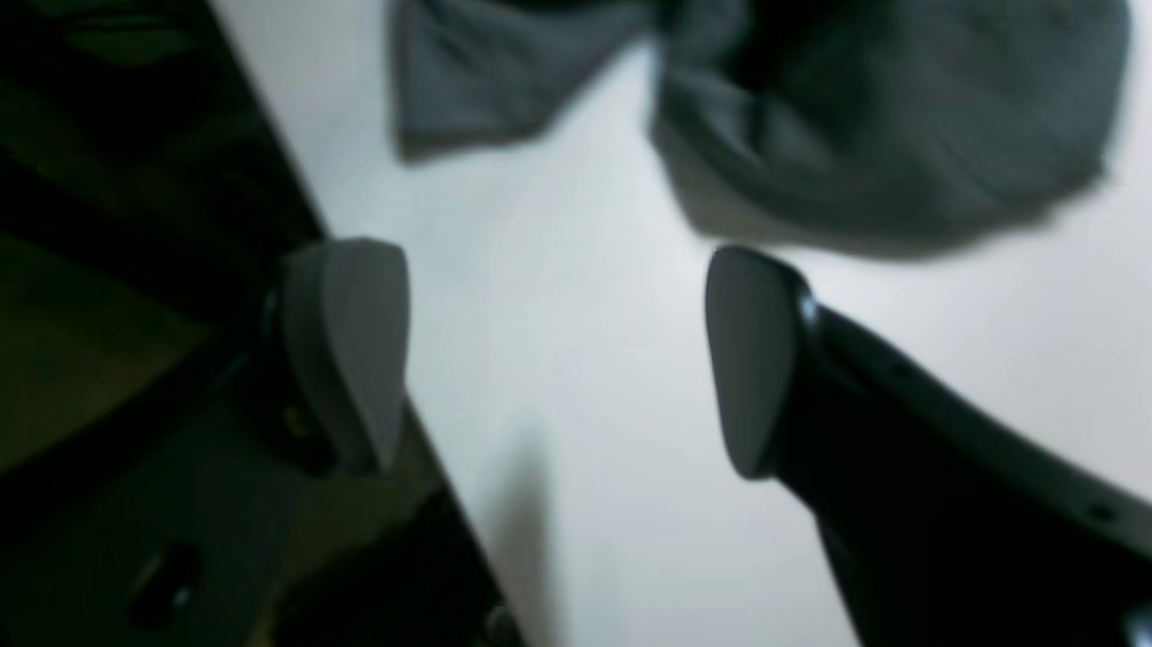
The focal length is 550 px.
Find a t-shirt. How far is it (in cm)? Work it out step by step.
Position in the image: (868, 111)
Opposite edges: (395, 109), (1118, 109)
Size in the image = 1118 - 395 = 723 px
True size ~ 24.1 cm
Depth = focal length * true size / size in the image = 550 * 24.1 / 723 = 18.3 cm
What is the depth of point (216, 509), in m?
0.065
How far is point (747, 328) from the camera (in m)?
0.086
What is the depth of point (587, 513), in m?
0.179
